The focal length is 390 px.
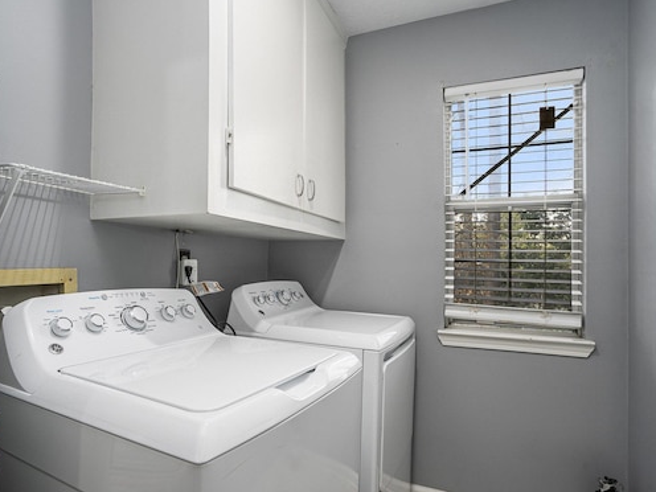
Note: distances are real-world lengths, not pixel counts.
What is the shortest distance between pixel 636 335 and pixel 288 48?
1.82m

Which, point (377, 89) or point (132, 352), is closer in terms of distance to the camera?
point (132, 352)

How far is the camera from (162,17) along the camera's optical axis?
3.76 ft

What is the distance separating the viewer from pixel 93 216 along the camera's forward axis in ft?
4.07

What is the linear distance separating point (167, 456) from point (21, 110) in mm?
1049

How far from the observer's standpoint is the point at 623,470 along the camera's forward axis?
69.9 inches

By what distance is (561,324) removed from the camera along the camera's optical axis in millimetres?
1869

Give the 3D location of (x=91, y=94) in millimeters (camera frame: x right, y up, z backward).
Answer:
(-796, 508, -1257)

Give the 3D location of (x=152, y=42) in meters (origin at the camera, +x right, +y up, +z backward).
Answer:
(-0.54, 0.62, -1.16)

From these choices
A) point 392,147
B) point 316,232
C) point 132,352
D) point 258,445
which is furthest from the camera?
point 392,147

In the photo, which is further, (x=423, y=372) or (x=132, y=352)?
(x=423, y=372)

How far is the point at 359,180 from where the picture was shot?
2.22 m

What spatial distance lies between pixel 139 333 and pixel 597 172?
78.4 inches

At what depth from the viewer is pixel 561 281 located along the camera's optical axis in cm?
191

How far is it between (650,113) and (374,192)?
1.15m

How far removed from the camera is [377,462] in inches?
54.0

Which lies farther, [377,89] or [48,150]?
[377,89]

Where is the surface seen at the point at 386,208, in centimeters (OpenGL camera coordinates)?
(31, 20, -216)

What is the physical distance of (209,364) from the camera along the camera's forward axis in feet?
3.16

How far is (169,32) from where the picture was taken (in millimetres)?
1135

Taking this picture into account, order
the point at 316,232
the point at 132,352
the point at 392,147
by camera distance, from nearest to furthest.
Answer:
the point at 132,352, the point at 316,232, the point at 392,147

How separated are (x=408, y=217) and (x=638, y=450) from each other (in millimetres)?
1360

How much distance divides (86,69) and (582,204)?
211cm
